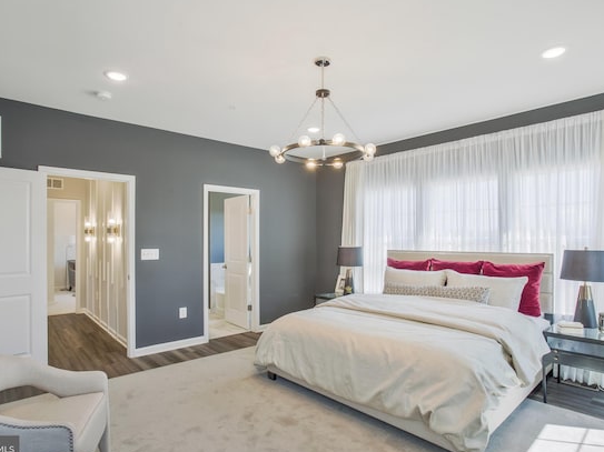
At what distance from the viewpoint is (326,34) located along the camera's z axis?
97.2 inches

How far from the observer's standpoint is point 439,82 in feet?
10.6

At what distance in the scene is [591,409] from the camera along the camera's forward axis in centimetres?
300

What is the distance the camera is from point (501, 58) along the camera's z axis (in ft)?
9.23

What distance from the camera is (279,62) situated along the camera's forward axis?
2.85 metres

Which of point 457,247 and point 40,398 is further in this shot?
point 457,247

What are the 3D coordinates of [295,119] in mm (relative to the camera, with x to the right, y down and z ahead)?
(-80, -1238, 4226)

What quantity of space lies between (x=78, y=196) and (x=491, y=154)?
7026 millimetres

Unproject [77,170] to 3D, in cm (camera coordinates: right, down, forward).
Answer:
(-245, -61, 395)

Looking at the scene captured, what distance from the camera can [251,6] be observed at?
85.1 inches

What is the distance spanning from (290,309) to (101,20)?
467 cm

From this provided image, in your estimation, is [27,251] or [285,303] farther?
[285,303]

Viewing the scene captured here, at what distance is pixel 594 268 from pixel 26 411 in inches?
163

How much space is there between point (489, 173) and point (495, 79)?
134 centimetres

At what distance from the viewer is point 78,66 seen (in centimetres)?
289

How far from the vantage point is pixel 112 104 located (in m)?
3.73

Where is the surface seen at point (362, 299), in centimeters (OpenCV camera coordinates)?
(61, 75, 376)

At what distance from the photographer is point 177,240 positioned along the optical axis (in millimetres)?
4726

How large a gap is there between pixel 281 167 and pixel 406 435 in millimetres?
4269

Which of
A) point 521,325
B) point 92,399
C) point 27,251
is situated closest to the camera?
point 92,399

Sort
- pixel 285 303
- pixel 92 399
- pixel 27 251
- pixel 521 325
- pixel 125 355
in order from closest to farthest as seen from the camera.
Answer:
pixel 92 399, pixel 521 325, pixel 27 251, pixel 125 355, pixel 285 303

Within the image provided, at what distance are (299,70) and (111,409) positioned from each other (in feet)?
10.3

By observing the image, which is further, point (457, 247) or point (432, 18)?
point (457, 247)
